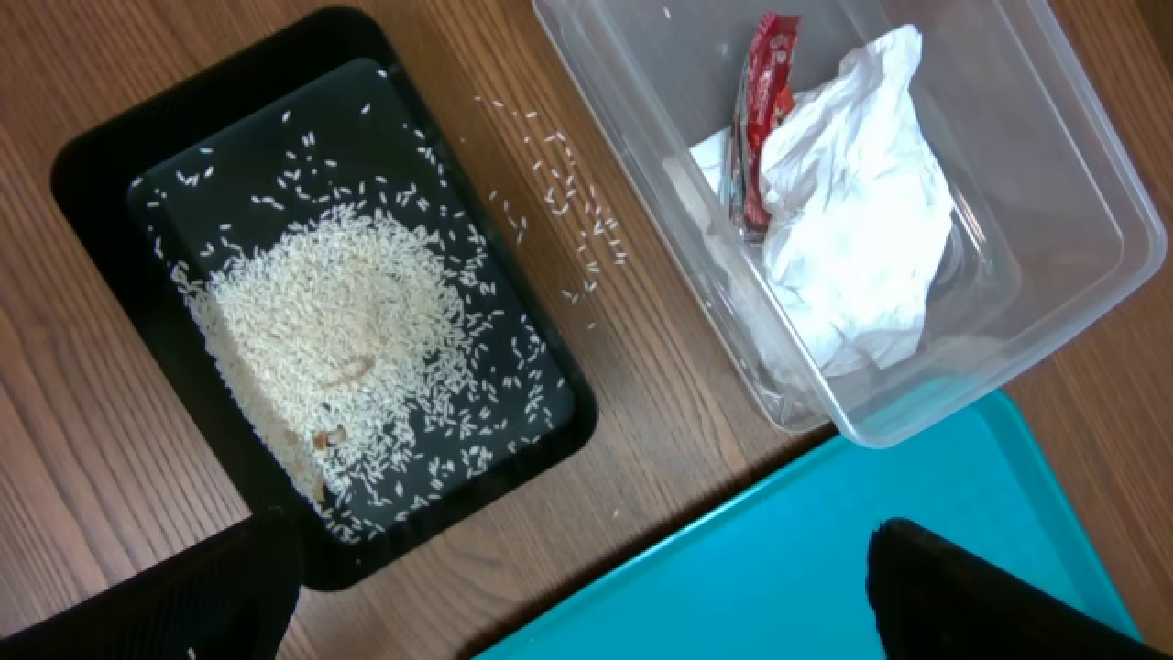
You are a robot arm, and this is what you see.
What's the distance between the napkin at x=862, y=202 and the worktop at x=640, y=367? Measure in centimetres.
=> It comes to 16cm.
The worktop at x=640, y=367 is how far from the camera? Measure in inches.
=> Estimated at 14in.
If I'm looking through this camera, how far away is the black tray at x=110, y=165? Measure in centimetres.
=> 32cm, roughly.
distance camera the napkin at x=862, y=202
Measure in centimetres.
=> About 33cm from the camera.
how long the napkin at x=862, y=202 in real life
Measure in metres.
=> I'd guess 0.17m.
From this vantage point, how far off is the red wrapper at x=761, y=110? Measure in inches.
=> Roughly 13in.
